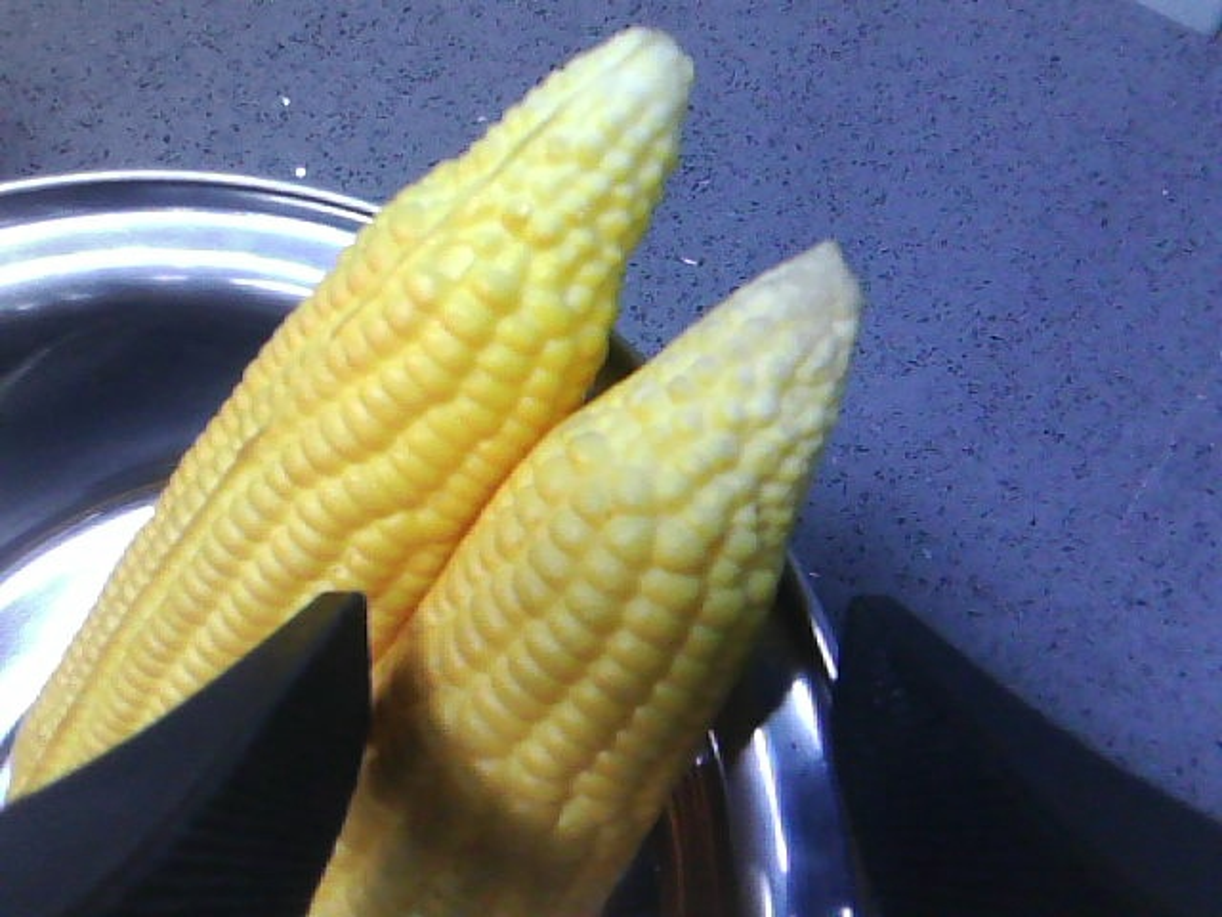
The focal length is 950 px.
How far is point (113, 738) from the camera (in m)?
0.147
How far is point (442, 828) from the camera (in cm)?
11.9
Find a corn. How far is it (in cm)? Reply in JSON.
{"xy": [558, 679], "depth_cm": 11.5}
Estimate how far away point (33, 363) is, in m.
0.180
